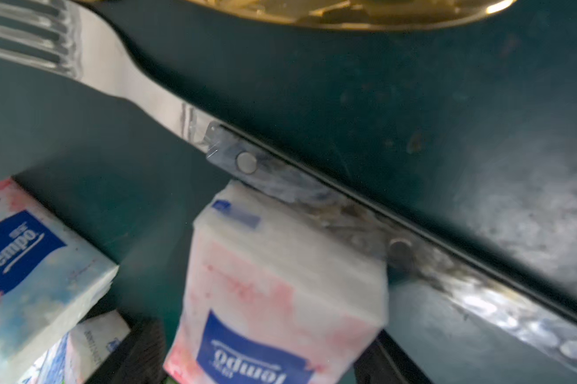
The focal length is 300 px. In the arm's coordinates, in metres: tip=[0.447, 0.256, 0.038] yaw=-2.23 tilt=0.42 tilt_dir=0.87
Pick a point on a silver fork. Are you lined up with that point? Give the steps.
Silver fork: pixel (93, 60)
Spot straight below the gripper: (263, 342)
Gap right in the image ~ -0.070 m
Gap up in the image ~ 0.075 m
Image right, in the arm's axes = (cos(yaw), sin(yaw)) = (cos(-2.23), sin(-2.23)) = (-0.612, -0.790)
Image up, in the arm's axes = (-sin(yaw), cos(yaw)) = (0.790, -0.612)
Move = gap right * image right + gap up * image up = -0.070 * (-0.612, -0.790) + 0.075 * (0.790, -0.612) = (0.102, 0.009) m
Target = tip + move = (0.447, 0.256) + (0.102, 0.009) = (0.549, 0.265) m
Distance to move = sqrt(0.102**2 + 0.009**2) = 0.102 m
Lined up (within 0.02 m)? 0.102 >= 0.02, so no
